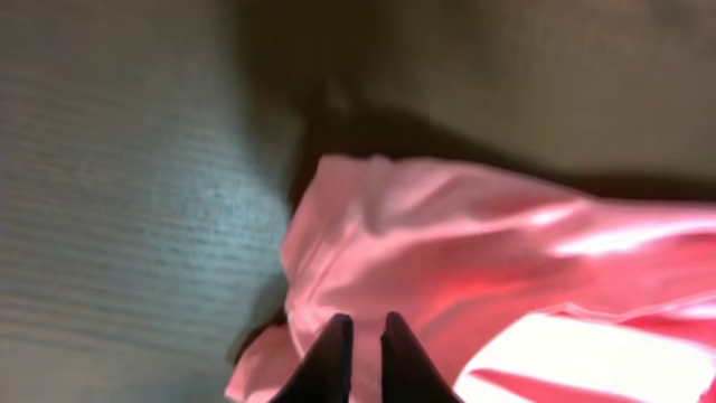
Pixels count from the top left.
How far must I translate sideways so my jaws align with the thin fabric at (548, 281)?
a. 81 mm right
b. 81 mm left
a
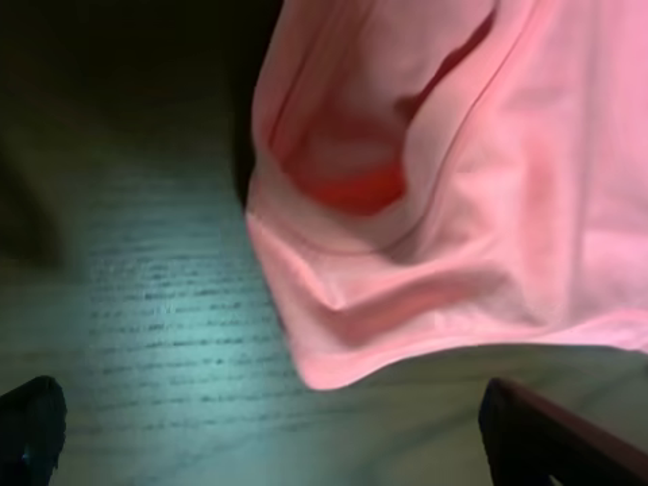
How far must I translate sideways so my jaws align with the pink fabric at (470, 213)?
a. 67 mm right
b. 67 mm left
a
